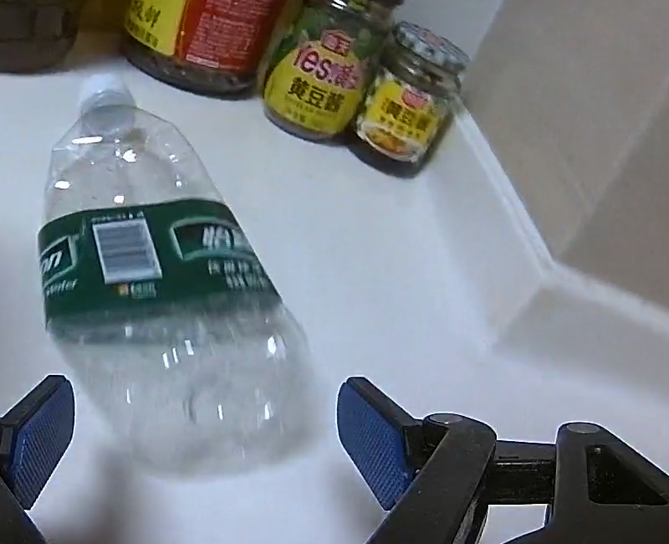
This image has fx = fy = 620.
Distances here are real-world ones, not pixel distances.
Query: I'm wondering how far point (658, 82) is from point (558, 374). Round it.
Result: 7 inches.
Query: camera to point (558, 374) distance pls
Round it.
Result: 13 inches.
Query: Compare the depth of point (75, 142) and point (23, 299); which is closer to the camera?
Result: Point (23, 299).
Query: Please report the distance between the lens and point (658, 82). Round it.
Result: 10 inches.
